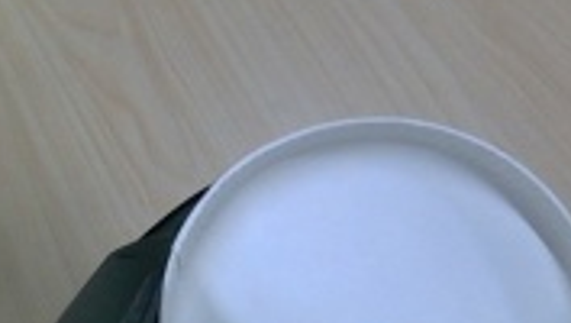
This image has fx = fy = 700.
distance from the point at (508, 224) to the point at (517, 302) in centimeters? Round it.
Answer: 1 cm.
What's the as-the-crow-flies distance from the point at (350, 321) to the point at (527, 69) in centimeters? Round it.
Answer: 27 cm.
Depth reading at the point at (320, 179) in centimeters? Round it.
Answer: 9 cm.
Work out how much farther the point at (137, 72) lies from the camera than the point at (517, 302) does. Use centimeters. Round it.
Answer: 26 cm.
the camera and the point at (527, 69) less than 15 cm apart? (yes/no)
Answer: No.
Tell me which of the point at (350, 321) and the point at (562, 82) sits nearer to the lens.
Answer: The point at (350, 321).
